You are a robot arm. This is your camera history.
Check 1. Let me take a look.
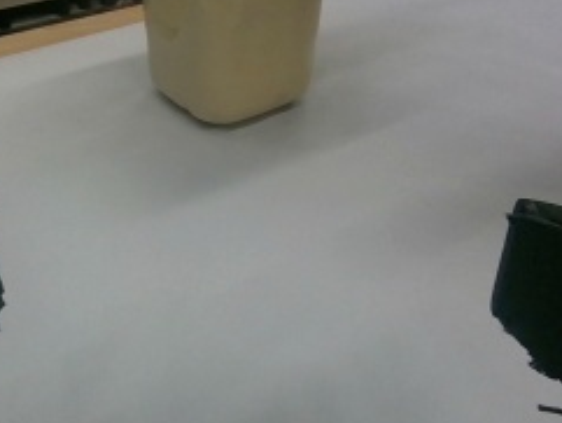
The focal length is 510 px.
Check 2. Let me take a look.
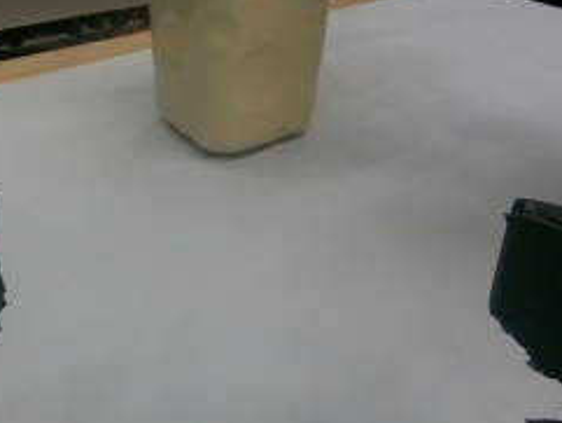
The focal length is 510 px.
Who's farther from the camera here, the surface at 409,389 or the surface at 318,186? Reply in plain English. The surface at 318,186 is the more distant one.
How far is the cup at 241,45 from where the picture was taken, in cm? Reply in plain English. 25.6cm, roughly.
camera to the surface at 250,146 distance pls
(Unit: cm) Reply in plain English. It's about 30.1cm away.
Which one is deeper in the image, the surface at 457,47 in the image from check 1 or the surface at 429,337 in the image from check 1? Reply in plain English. It would be the surface at 457,47 in the image from check 1.
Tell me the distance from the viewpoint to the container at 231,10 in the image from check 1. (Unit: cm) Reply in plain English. It's roughly 24.6cm from the lens.
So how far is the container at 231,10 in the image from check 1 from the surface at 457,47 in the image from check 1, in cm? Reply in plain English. Close to 22.7cm.
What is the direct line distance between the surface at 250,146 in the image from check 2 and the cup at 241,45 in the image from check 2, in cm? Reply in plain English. Straight line: 6.4cm.
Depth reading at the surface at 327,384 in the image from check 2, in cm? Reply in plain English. Around 19.1cm.
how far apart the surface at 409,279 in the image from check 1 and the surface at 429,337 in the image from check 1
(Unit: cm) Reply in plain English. Straight line: 2.8cm.
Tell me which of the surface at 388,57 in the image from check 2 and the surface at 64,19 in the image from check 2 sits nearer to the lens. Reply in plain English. The surface at 388,57 in the image from check 2 sits closer.
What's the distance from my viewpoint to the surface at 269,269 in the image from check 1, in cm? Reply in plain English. I'd say 21.5cm.
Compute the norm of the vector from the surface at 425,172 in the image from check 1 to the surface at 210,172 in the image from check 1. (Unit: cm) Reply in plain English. roughly 11.2cm
